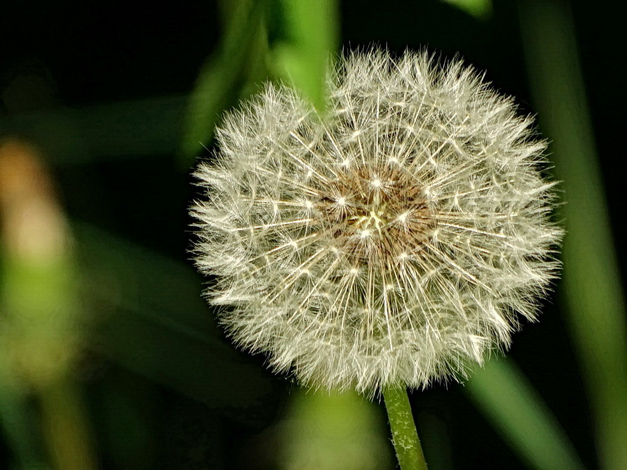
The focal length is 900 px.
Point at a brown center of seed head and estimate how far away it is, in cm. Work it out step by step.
Location: (376, 214)
Endpoints: (321, 191), (430, 232)
Size in pixels = sqrt((430 - 321)**2 + (232 - 191)**2) = 116 px
Actual size ~ 1.4 cm
Distance = focal length * actual size / size in pixels = 900 * 1.4 / 116 = 10.9 cm
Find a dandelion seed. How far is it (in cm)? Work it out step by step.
Location: (377, 224)
Endpoints: (197, 262), (550, 187)
Size in pixels = sqrt((550 - 197)**2 + (262 - 187)**2) = 361 px
Actual size ~ 4.4 cm
Distance = focal length * actual size / size in pixels = 900 * 4.4 / 361 = 11.0 cm
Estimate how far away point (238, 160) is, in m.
0.110
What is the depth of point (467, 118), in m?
0.108
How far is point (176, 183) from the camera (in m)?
0.136
